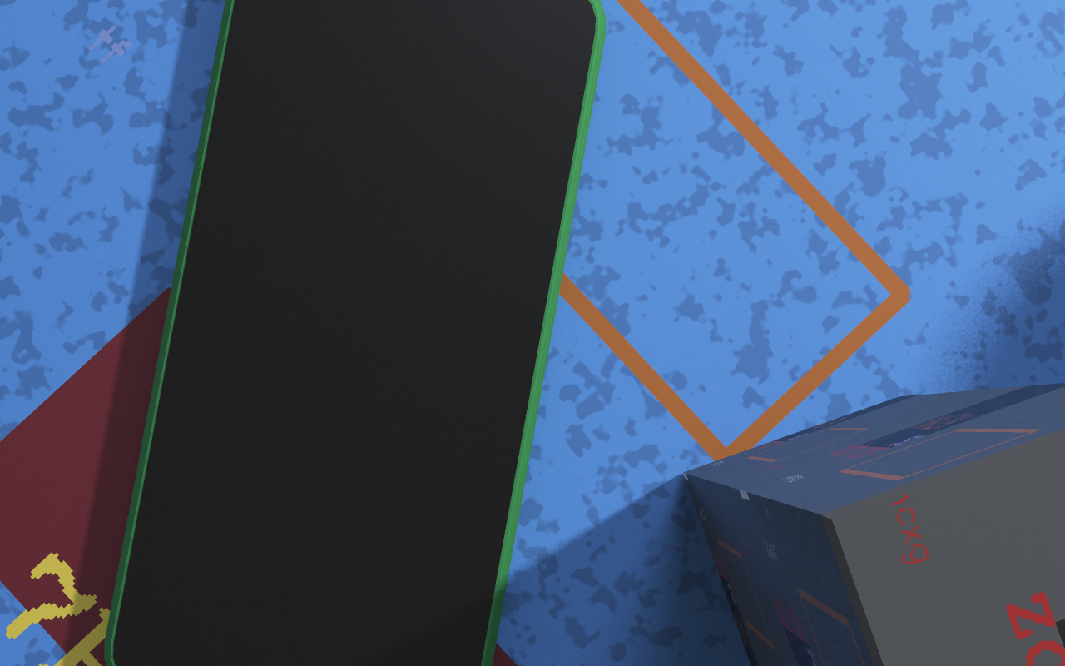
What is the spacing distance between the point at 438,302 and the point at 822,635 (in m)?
0.156

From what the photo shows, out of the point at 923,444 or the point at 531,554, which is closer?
the point at 923,444

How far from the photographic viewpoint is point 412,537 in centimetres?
38.0

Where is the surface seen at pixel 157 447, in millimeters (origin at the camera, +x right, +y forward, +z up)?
(-68, 381, -21)

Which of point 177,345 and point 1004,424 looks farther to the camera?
point 177,345

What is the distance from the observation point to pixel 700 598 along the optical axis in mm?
388

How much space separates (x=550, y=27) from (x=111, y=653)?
14.0cm

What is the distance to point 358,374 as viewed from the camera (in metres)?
0.381

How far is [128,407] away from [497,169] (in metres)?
0.082

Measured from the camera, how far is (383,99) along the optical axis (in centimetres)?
38.4

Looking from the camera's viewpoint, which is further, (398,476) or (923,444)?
(398,476)

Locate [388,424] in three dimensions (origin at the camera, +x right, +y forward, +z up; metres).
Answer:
(-0.026, 0.381, -0.017)

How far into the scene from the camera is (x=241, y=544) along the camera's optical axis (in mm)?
380

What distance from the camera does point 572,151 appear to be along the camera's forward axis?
38.3 cm

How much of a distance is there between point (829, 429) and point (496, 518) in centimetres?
6.4

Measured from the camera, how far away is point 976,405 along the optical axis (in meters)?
0.283

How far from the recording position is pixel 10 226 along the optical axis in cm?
39.1

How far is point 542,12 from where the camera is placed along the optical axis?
384 millimetres

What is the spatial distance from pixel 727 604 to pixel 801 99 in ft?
0.313

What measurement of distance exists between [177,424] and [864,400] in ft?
0.416

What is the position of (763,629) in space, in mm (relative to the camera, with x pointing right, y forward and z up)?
(36, 325, -46)
